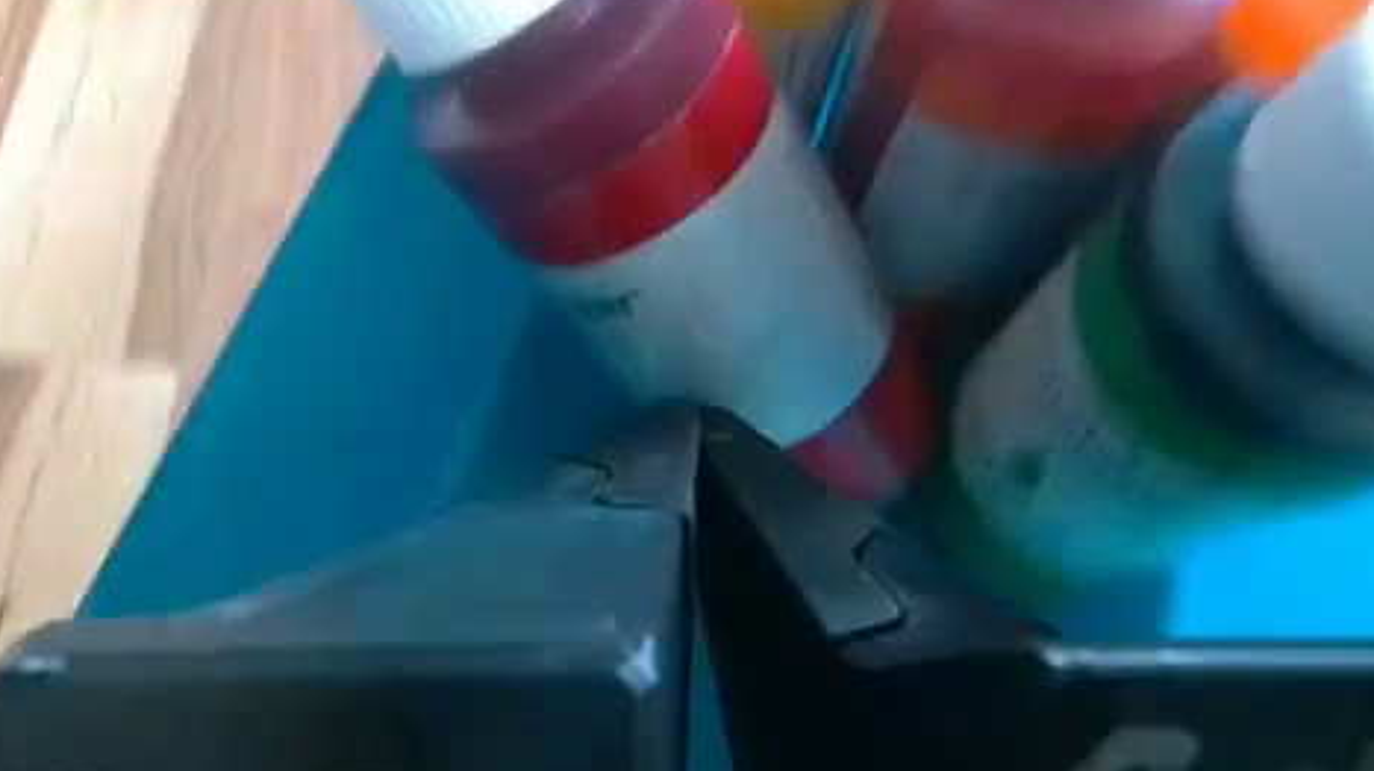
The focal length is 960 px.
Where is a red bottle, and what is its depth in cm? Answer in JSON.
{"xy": [613, 139], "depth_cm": 8.8}
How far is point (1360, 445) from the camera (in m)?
0.07
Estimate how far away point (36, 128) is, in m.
0.18
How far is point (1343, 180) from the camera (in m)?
0.07
